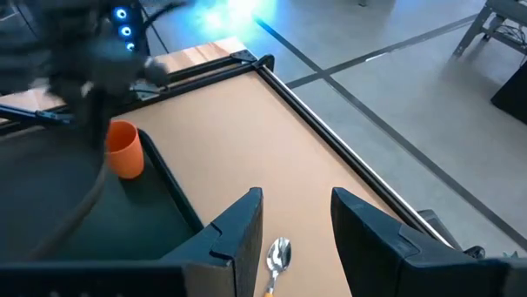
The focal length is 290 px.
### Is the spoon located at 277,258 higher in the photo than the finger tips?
No.

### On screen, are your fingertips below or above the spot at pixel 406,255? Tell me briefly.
In the 2D image, the fingertips are above the spot at pixel 406,255.

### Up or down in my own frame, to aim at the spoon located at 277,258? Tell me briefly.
Head down to aim at the spoon located at 277,258.

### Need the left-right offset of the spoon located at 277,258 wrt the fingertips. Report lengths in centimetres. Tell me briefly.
Approximately 1.1 cm left.

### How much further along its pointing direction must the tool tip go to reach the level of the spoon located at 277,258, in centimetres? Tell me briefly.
Around 31.3 cm to go.

